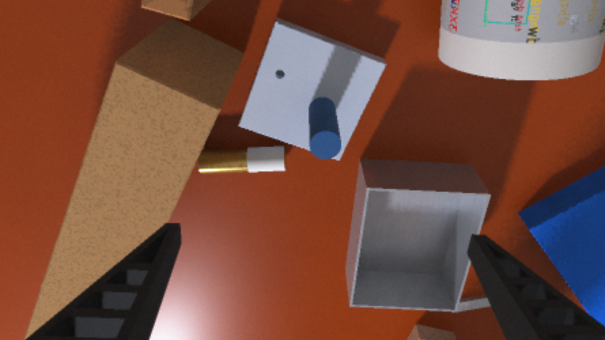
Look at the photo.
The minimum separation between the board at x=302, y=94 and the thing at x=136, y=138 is 1.0 centimeters.
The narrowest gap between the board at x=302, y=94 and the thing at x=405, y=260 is 1.4 centimeters.
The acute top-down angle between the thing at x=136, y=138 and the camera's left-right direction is 63 degrees.
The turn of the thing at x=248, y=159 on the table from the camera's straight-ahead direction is 87 degrees.
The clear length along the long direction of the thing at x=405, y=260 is 8.5 centimeters.
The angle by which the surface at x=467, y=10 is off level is 61 degrees.
